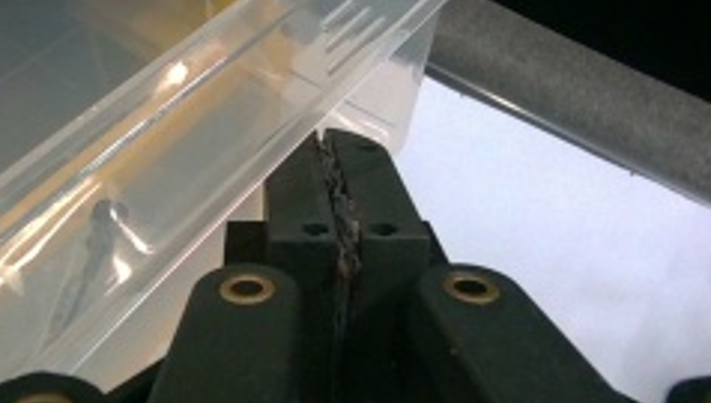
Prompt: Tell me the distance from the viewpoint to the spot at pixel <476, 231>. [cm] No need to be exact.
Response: Approx. 42 cm

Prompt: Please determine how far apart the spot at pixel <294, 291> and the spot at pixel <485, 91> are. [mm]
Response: Approx. 1307 mm

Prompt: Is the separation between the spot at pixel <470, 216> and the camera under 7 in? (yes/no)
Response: No

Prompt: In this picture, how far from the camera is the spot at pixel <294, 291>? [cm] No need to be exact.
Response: Approx. 7 cm

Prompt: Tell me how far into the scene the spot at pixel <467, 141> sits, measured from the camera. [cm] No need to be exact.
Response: Approx. 47 cm

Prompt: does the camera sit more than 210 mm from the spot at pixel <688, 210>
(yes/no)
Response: Yes

